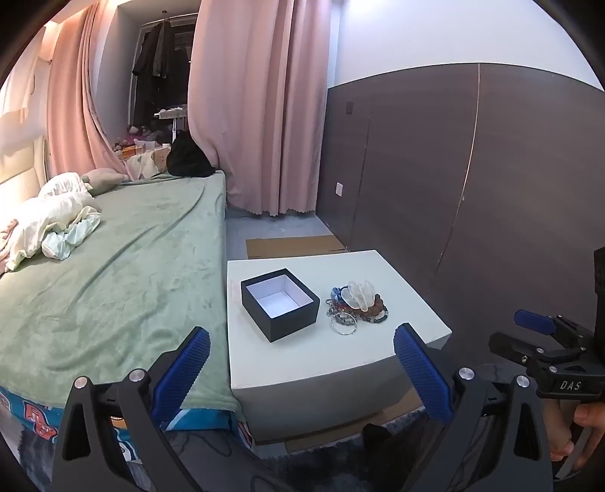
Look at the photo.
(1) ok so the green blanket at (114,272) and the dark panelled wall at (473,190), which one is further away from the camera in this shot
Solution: dark panelled wall
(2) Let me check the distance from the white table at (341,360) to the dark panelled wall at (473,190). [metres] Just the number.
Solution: 0.726
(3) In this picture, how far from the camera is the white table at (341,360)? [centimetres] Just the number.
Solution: 36.3
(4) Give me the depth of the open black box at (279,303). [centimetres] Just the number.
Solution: 47.8
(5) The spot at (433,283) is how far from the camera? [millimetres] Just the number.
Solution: 870
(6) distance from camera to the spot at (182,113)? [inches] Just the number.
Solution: 56.8
